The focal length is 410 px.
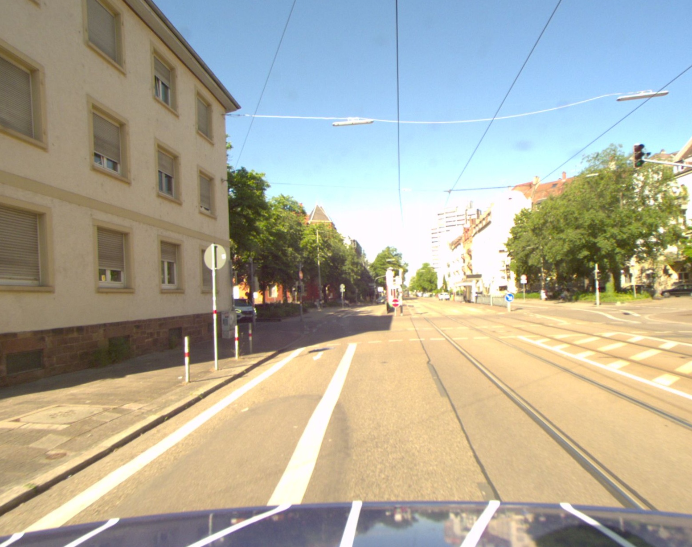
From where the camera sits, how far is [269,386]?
27.5ft

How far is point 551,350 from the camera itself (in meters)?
11.4

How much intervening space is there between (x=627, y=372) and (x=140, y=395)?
31.1ft

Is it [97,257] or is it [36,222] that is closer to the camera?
[36,222]

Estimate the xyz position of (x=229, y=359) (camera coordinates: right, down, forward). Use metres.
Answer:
(-3.34, 2.52, 11.69)

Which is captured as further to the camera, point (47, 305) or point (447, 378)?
point (47, 305)

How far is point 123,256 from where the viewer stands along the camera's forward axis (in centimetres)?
1135

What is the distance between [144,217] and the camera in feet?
40.1

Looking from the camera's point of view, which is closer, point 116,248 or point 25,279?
point 25,279

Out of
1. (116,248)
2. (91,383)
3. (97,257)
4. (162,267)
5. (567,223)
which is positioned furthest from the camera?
(567,223)

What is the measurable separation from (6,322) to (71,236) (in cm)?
245

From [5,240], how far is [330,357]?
7719 millimetres

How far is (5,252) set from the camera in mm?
8063

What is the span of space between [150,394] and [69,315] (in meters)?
3.27

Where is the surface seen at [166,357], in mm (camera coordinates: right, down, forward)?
(-5235, 2505, 11967)

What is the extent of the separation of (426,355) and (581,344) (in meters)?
5.10

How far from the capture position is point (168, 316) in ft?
42.8

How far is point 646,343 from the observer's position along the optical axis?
11.5 m

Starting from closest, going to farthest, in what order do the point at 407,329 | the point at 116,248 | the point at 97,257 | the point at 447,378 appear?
the point at 447,378
the point at 97,257
the point at 116,248
the point at 407,329

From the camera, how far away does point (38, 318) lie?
848 centimetres

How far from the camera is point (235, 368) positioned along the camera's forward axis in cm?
1041

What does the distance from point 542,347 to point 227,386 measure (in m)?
9.12

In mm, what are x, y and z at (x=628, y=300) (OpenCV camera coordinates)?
(23755, 2307, 33197)
